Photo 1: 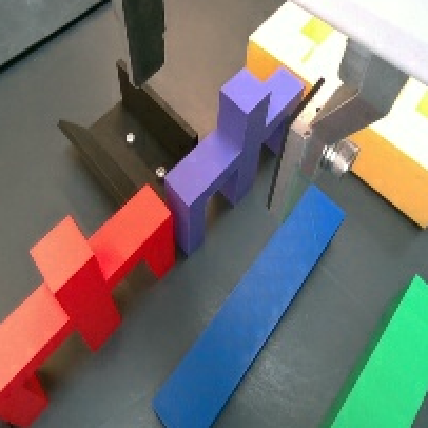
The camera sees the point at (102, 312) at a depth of 25.0 cm.
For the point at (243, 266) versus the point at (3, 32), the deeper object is the point at (3, 32).
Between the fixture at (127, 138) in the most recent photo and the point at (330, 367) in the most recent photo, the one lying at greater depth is the fixture at (127, 138) in the most recent photo.
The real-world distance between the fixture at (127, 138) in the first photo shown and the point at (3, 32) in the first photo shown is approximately 21.6 cm.
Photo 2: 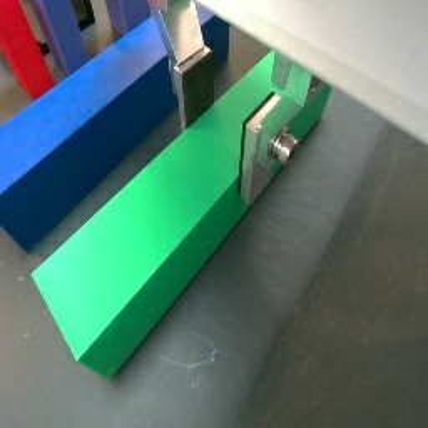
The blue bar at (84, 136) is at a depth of 15.4 cm.
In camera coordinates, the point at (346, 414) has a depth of 8.8 cm.
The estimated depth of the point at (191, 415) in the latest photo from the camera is 12.2 cm.
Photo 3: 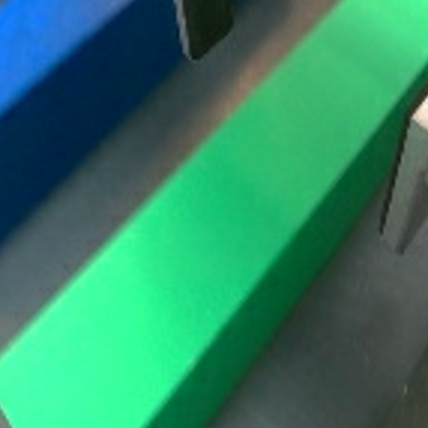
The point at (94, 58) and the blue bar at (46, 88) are 2.0 cm apart.
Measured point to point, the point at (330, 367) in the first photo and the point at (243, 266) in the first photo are 9.6 cm apart.
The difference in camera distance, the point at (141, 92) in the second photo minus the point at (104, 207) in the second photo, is 4.0 cm.
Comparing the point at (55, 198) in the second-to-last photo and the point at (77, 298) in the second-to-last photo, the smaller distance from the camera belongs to the point at (77, 298) in the second-to-last photo.
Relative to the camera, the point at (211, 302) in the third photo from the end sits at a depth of 29.9 cm.
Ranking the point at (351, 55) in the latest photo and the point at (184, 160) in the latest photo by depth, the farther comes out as the point at (184, 160) in the latest photo.
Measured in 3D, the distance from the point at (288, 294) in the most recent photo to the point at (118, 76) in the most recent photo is 9.6 cm.
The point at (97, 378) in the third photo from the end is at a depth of 26.6 cm.
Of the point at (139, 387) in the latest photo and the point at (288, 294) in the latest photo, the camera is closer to the point at (139, 387) in the latest photo.
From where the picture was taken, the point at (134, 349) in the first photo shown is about 27.8 cm away.
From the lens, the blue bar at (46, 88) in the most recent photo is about 16.9 cm away.
